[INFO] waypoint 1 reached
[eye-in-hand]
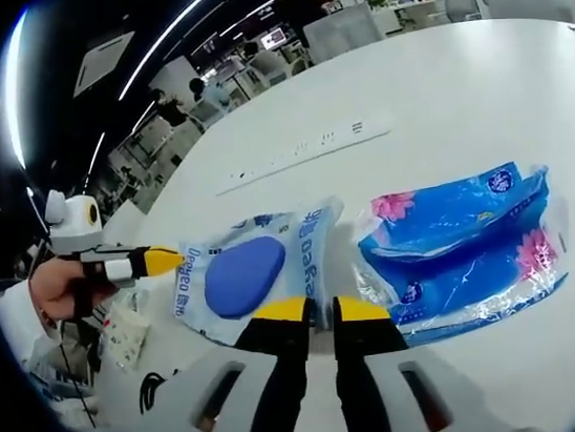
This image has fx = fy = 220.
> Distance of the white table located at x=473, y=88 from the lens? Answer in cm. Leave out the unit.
17.6
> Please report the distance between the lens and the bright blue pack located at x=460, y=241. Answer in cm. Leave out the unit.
9.3
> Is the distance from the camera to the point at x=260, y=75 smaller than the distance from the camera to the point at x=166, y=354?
no
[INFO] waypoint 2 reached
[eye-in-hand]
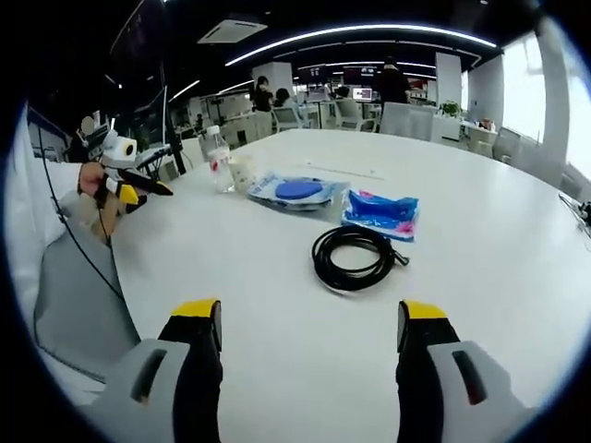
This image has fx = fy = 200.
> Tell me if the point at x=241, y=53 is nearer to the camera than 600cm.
yes
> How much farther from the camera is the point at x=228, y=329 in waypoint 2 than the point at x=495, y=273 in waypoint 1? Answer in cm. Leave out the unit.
10.3
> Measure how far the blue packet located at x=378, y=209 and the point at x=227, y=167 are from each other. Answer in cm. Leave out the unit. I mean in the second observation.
36.8
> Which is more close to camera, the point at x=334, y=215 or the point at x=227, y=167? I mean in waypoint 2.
point at x=334, y=215
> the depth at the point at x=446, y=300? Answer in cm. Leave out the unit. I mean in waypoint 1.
9.7
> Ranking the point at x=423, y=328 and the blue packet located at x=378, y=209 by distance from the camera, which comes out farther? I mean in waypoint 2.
blue packet located at x=378, y=209
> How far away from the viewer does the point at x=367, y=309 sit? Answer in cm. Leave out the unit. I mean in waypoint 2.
19.6
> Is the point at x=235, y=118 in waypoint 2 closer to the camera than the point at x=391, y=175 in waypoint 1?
no
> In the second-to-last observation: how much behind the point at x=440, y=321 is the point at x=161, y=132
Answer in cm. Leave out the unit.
435.6
